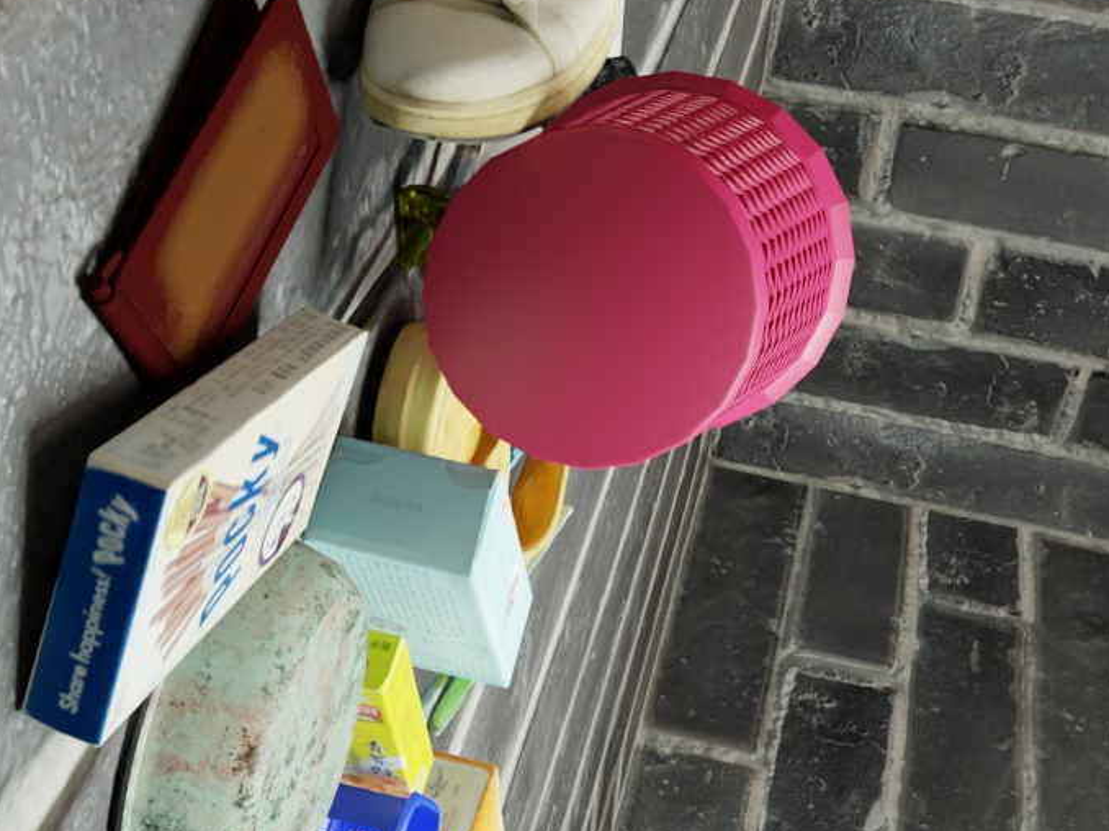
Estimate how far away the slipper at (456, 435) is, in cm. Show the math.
Edge pixels: (383, 371), (566, 517)
Actual size parallel to the image plane ≈ 12.1 cm
Size in the image = √((566 − 383)² + (517 − 371)²) = 234 px
Focal length ≈ 1500 px
Distance = focal length × actual size ÷ size in the image = 1500 × 12.1 ÷ 234 = 77.6 cm
